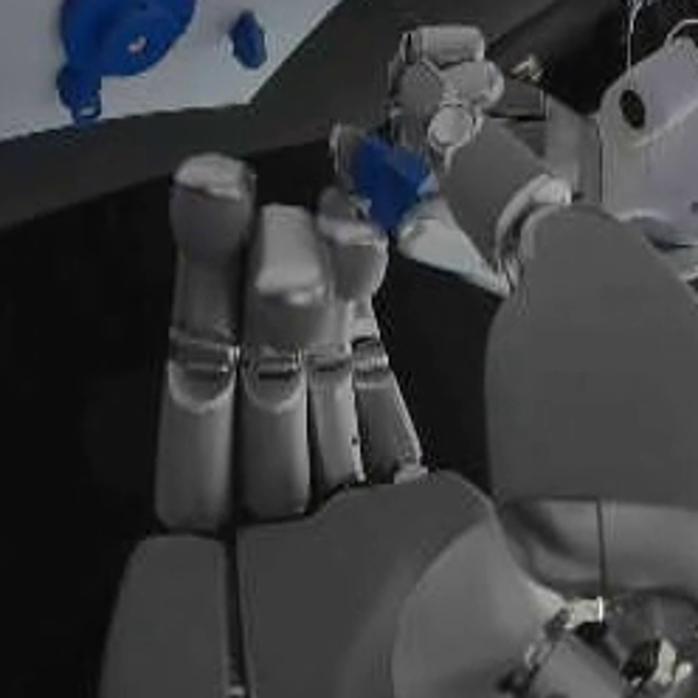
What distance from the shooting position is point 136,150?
26.6 cm

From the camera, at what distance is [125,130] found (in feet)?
0.75

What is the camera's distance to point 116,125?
0.22 meters

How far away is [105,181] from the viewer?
10.96 inches

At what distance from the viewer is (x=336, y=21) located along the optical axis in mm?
249

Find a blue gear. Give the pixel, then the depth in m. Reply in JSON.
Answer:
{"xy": [122, 12], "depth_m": 0.116}

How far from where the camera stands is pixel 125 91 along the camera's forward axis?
18.4 cm
